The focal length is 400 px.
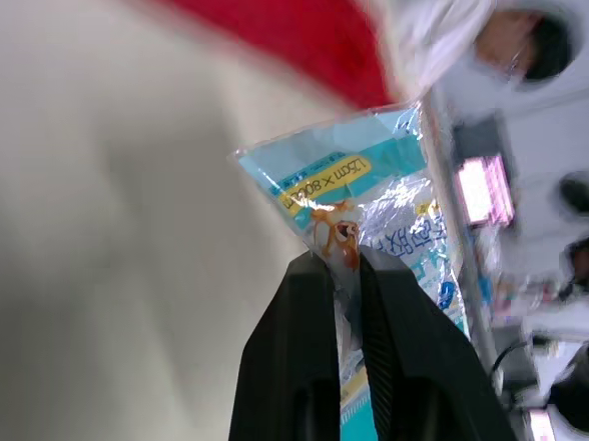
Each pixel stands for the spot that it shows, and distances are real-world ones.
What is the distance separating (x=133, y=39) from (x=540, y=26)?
1096mm

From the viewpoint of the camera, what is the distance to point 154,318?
0.383 ft

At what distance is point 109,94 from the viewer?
12.2 cm

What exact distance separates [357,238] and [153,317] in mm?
66

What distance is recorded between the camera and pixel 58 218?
9.9 cm

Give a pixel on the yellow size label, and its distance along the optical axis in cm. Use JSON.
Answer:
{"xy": [329, 180], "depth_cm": 9.7}

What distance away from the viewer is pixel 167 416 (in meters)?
0.112

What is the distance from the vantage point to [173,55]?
0.155m

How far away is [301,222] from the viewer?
3.56 inches

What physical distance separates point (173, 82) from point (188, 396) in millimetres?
112

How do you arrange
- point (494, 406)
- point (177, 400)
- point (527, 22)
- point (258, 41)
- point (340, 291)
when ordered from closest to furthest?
point (494, 406)
point (340, 291)
point (177, 400)
point (258, 41)
point (527, 22)

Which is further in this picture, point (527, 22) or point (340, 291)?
point (527, 22)

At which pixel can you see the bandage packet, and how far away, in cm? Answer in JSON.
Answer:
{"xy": [388, 214], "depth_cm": 10.3}

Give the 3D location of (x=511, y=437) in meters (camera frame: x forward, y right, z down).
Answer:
(0.052, 0.030, 0.030)

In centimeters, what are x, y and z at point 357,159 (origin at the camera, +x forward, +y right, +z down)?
(10.3, 1.6, -1.6)

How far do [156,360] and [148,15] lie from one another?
0.122 meters

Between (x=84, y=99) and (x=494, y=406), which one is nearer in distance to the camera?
(x=494, y=406)

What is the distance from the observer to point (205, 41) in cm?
17.6

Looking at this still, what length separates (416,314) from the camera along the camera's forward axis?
67 mm
